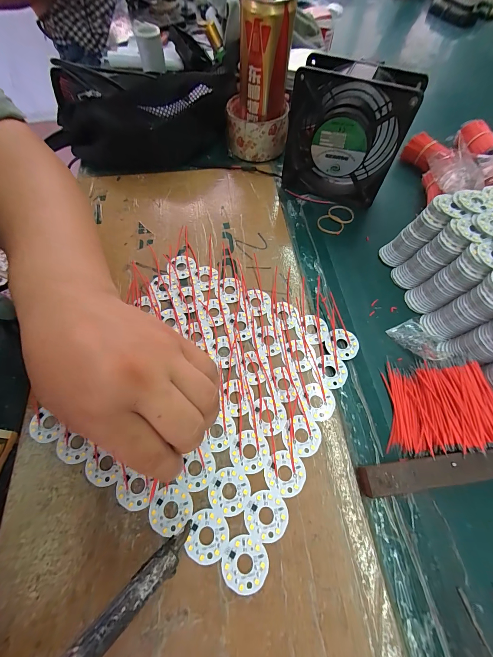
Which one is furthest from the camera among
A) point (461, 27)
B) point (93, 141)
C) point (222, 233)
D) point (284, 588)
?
point (461, 27)

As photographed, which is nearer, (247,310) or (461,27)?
(247,310)

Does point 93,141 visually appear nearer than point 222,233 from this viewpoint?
No

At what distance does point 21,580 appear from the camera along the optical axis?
17.8cm

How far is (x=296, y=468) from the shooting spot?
0.205m

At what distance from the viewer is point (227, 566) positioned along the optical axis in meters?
0.179

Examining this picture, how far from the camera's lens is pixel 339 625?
0.547ft

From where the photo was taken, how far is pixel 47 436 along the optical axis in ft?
0.708

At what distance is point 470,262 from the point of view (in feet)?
0.754

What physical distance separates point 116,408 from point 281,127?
39.2 centimetres

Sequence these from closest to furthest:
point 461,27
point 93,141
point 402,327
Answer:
point 402,327, point 93,141, point 461,27

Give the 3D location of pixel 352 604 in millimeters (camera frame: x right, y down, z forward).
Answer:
(68, 176, 171)

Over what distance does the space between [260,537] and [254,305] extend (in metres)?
0.189

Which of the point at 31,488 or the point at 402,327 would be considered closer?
the point at 31,488

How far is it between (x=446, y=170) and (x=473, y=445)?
29.2 centimetres

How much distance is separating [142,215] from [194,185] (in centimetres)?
8.1

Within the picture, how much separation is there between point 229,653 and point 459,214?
0.376 m

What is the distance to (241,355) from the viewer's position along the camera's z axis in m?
0.246

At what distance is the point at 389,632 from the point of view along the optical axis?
166 mm

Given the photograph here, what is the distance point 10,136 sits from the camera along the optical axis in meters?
0.221

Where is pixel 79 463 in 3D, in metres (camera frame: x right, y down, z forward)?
(-0.130, 0.105, 0.208)

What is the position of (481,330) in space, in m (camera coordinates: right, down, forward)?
(0.198, 0.002, 0.225)

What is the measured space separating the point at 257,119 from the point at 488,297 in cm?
32.5
